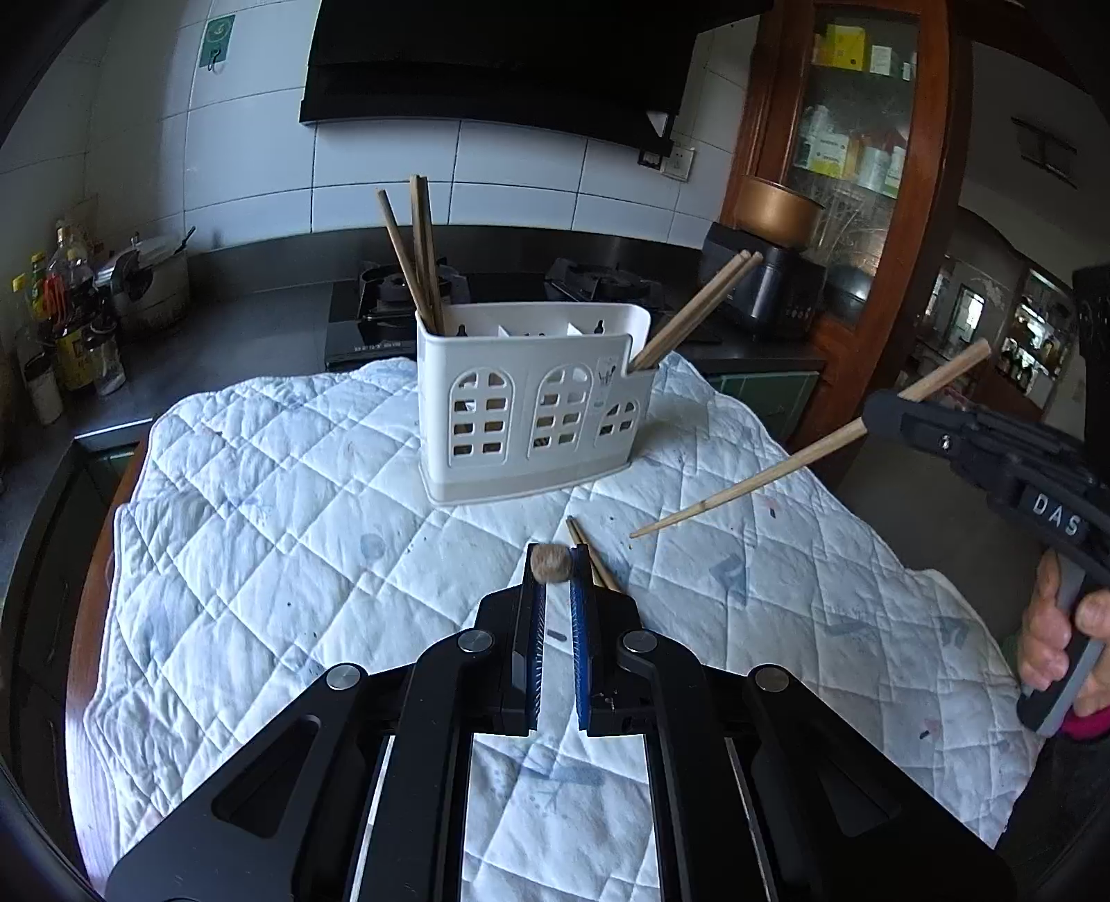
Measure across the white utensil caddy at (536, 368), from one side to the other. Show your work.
True span ≈ 15.7 cm
Edges: (534, 302), (540, 491)
Apparent span = √((540 − 534)² + (491 − 302)²) = 189 px
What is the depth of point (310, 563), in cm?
26.4
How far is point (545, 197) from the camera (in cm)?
95.7
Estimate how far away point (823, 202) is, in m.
0.910
